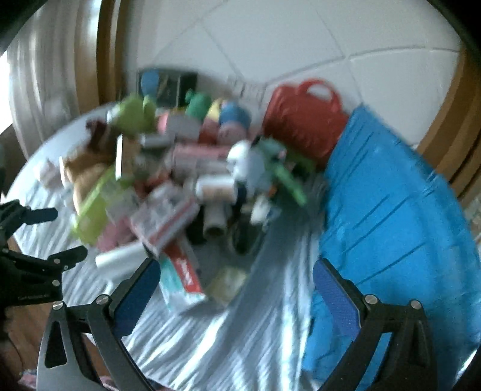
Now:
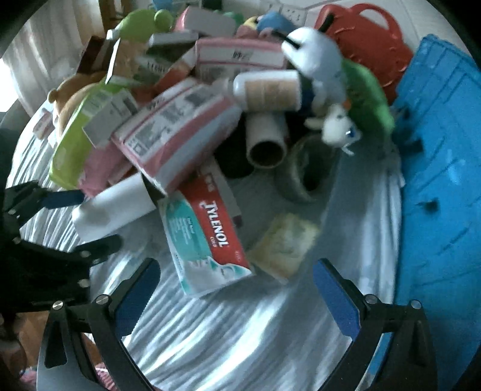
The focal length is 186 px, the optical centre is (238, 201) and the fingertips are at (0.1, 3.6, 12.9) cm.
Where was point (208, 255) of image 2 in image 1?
[182, 289]
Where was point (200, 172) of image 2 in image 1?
[176, 243]
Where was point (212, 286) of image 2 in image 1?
[185, 306]
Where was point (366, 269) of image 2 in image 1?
[287, 299]
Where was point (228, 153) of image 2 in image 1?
[193, 228]
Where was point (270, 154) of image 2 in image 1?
[217, 231]
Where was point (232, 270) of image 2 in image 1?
[195, 297]
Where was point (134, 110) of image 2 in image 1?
[137, 202]
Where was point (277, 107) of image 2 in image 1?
[222, 202]
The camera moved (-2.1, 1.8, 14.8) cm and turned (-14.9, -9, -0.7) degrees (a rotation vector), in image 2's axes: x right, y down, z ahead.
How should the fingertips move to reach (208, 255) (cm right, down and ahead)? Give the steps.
In image 1: (182, 289)
Lens distortion: too large to triangulate
Estimated depth: about 16.5 cm
Right of the camera: about -2.8 cm
Down from the camera: about 5.0 cm
From the fingertips = (right, down, depth) - fingertips = (-2.8, 5.0, 16.5) - (0.1, 3.6, 12.9) = (-2.9, 1.4, 3.6) cm
Between the fingers? no
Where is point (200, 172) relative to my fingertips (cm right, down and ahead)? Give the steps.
In image 1: (176, 243)
Lens distortion: too large to triangulate
Estimated depth: about 18.5 cm
Right of the camera = (x - centre x) * depth / focal length = (200 - 238) * 18.5 / 186 = -3.8 cm
Down from the camera = (y - centre y) * depth / focal length = (172 - 201) * 18.5 / 186 = -2.9 cm
From the fingertips = (right, down, depth) - fingertips = (-3.8, -2.9, 18.5) - (0.1, 3.6, 12.9) = (-3.9, -6.5, 5.6) cm
Between the fingers? no
